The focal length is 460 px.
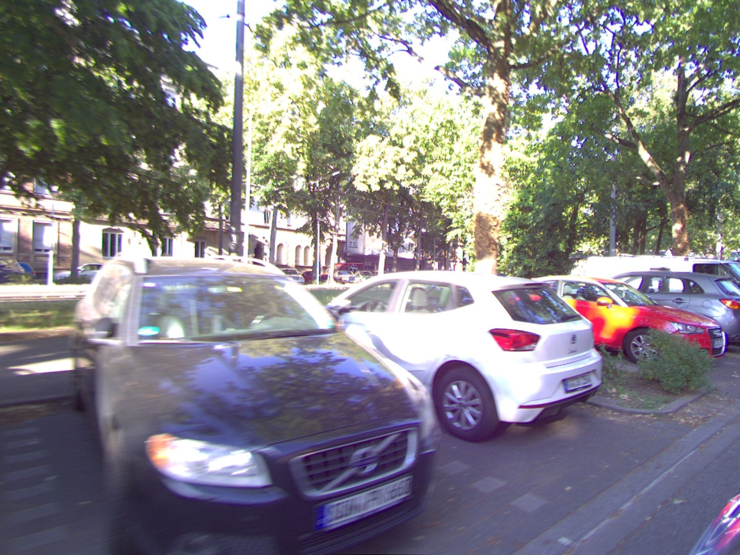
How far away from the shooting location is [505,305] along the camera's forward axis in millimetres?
4036

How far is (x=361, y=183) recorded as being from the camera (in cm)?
2995

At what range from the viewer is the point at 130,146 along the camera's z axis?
21.9 ft

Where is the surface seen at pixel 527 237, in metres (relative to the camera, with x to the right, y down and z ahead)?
(9.46, -2.29, 27.50)

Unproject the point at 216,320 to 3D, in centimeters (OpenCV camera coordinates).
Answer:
(-104, 28, 314)

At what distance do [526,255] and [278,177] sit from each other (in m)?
15.8

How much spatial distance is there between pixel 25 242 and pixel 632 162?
3538cm

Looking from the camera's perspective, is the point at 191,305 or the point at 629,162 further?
the point at 629,162

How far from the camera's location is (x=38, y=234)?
102ft

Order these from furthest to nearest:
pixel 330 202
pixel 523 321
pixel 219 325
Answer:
pixel 330 202
pixel 523 321
pixel 219 325

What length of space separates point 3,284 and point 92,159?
42.4 feet

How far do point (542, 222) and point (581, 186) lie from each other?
748 cm

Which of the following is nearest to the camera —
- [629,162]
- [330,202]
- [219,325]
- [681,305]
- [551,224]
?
[219,325]

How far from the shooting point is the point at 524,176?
28172mm

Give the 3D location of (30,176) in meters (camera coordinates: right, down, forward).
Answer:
(-7.39, -2.11, 10.07)

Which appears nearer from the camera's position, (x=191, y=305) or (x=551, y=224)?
(x=191, y=305)

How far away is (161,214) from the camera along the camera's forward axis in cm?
1154

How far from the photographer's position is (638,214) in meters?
26.4

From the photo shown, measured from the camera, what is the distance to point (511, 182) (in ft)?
93.6

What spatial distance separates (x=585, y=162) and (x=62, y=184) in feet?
55.2

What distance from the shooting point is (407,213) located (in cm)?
4404

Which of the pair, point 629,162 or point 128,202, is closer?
point 128,202

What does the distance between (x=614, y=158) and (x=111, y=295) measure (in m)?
18.2
